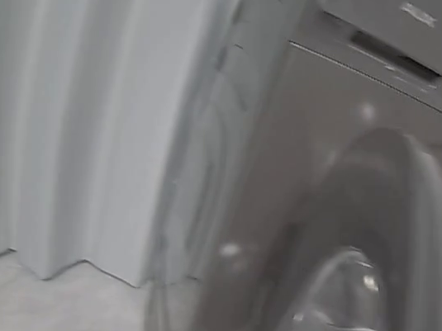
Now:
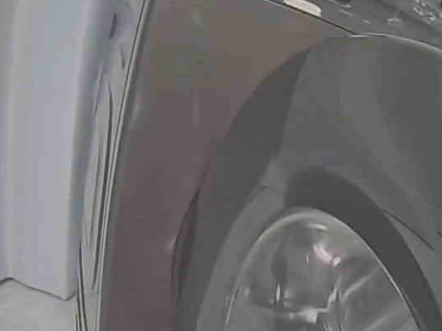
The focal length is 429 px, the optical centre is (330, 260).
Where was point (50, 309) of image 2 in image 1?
[120, 293]
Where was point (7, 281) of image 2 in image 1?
[82, 263]
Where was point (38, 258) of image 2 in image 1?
[115, 247]
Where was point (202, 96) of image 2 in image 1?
[308, 147]
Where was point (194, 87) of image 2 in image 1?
[303, 140]
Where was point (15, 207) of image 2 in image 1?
[103, 199]
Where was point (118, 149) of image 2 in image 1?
[236, 180]
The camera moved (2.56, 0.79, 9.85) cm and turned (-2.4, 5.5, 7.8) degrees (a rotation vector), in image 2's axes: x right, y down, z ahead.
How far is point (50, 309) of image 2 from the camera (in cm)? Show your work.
In image 1: (120, 293)
Lens distortion: too large to triangulate
Estimated depth ≈ 88.9 cm
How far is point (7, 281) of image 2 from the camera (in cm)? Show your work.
In image 1: (82, 263)
Lens distortion: too large to triangulate
Estimated depth ≈ 90.0 cm
